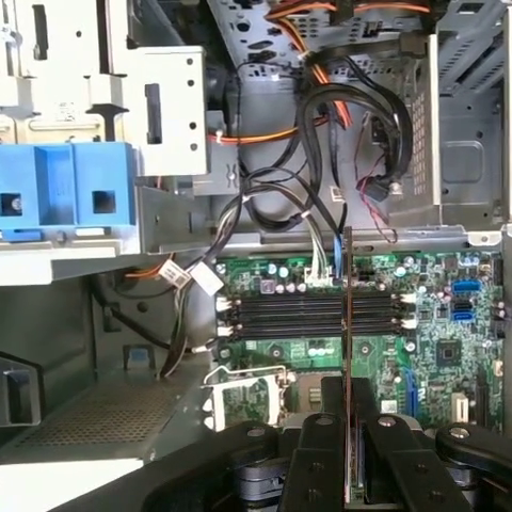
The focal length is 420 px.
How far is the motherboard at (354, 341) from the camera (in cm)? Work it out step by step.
Real size ≈ 23.8 cm
Endpoints: (221, 341), (502, 341)
Size in pixels = 502 − 221 = 281 px
Distance from the camera = focal length × real size ÷ size in pixels = 420 × 23.8 ÷ 281 = 35.6 cm
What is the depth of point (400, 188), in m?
0.295
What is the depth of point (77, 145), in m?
0.191
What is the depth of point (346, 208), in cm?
35.1
